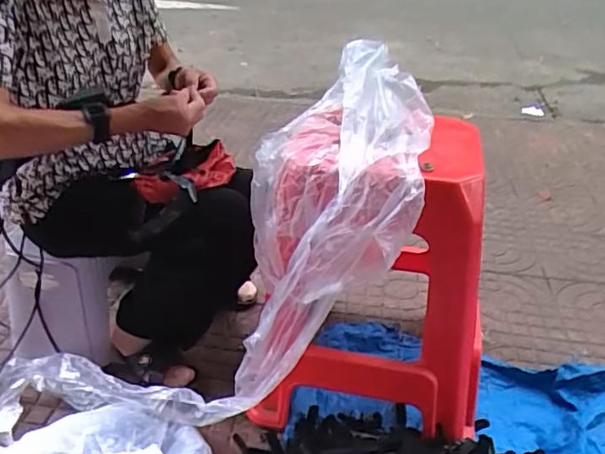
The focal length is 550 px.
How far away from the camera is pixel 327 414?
996 mm

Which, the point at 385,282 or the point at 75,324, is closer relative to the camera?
the point at 75,324

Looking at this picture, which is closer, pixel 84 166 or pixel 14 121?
pixel 14 121

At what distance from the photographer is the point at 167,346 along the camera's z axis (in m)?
1.12

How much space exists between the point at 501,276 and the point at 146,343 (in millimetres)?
922

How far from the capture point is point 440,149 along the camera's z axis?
34.77 inches

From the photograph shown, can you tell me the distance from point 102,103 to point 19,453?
20.34 inches

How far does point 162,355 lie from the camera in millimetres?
1118

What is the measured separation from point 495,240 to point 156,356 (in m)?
1.03

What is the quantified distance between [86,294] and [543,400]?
90.4 centimetres

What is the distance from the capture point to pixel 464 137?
37.08 inches

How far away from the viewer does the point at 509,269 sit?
1491mm

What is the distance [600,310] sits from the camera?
1341mm

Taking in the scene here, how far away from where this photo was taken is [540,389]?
3.543ft

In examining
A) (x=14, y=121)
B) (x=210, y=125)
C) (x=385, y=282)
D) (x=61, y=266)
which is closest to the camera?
(x=14, y=121)

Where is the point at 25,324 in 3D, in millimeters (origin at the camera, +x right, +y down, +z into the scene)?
(-543, 191, 1094)

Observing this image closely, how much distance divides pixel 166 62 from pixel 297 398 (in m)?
0.69

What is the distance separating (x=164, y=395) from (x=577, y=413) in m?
0.74

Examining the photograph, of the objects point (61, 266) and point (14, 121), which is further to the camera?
point (61, 266)

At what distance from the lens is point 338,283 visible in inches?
31.87

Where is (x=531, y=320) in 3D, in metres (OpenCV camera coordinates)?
(0.548, 0.223, 1.305)

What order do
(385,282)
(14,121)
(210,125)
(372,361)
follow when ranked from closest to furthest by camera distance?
1. (14,121)
2. (372,361)
3. (385,282)
4. (210,125)

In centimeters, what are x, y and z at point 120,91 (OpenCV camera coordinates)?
(-33.8, -25.2, 103.9)
